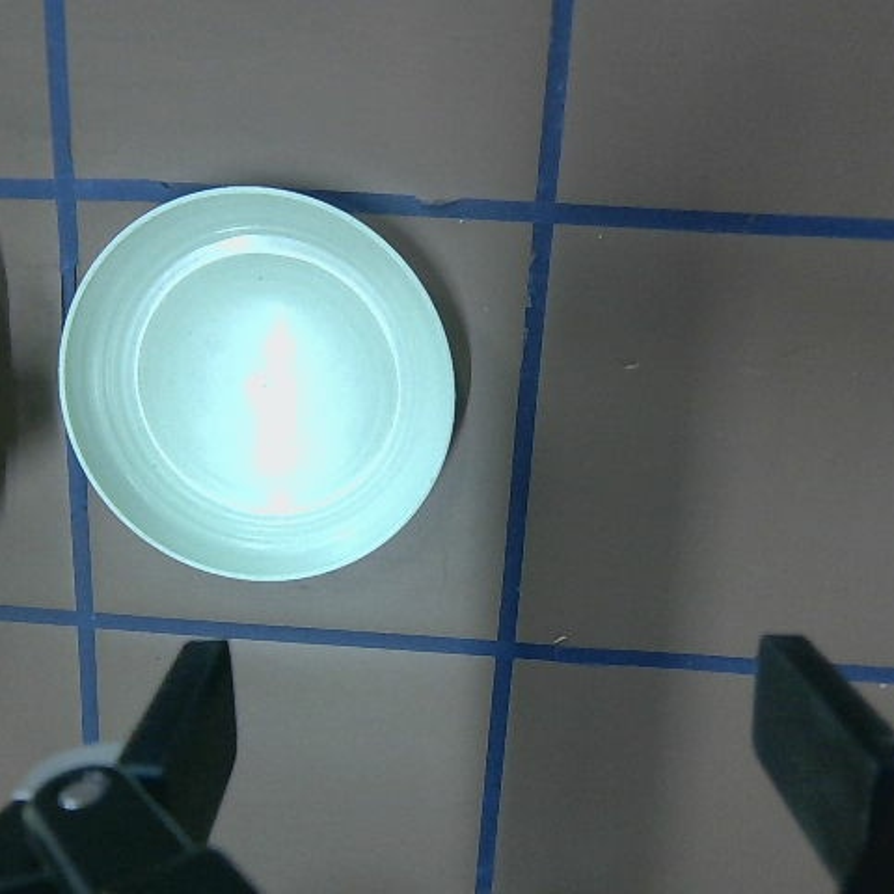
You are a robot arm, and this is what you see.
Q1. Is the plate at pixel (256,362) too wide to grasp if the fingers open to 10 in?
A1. Nope.

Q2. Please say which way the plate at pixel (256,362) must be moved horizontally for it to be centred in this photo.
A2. right

